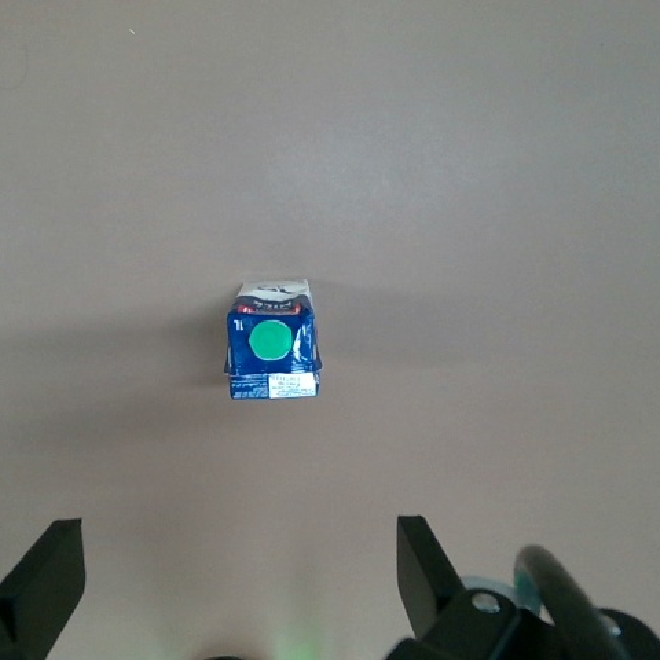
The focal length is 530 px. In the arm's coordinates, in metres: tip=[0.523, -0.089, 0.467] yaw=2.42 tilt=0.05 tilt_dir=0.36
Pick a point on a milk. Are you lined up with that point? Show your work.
Milk: pixel (272, 343)
Where the gripper would land: (266, 353)
Gap right in the picture: about 0.006 m
Gap up in the picture: about 0.009 m
Picture right, in the arm's axes = (cos(yaw), sin(yaw)) = (cos(2.42), sin(2.42)) = (-0.751, 0.661)
Picture up, in the arm's axes = (-sin(yaw), cos(yaw)) = (-0.661, -0.751)
Move = gap right * picture right + gap up * picture up = 0.006 * (-0.751, 0.661) + 0.009 * (-0.661, -0.751) = (-0.010, -0.003) m
Goal = tip + move = (0.523, -0.089) + (-0.010, -0.003) = (0.513, -0.092) m
Distance to move = sqrt((-0.010)^2 + (-0.003)^2) = 0.010 m
Lined up (within 0.02 m)? 0.010 < 0.02, so yes
